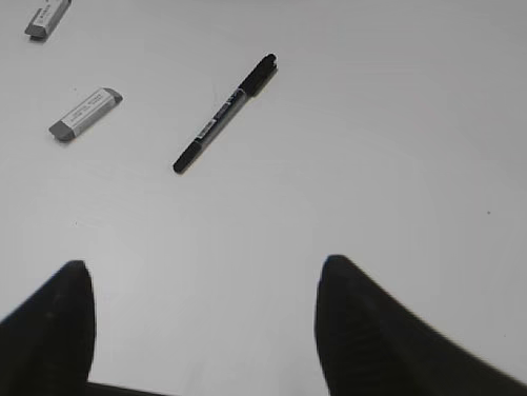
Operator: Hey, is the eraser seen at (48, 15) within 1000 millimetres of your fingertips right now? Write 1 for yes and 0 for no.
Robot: 1
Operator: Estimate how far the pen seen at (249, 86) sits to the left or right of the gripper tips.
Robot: 40 millimetres to the right
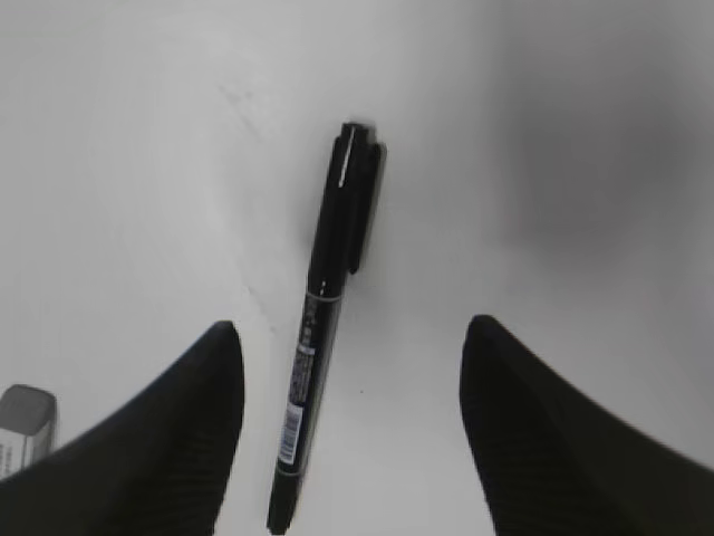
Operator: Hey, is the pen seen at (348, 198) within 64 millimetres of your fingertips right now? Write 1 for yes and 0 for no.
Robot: 1
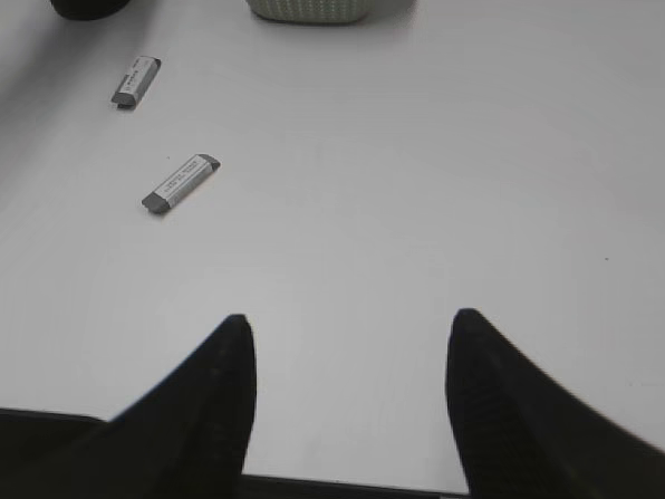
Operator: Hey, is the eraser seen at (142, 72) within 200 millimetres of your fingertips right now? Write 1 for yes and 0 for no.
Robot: 0
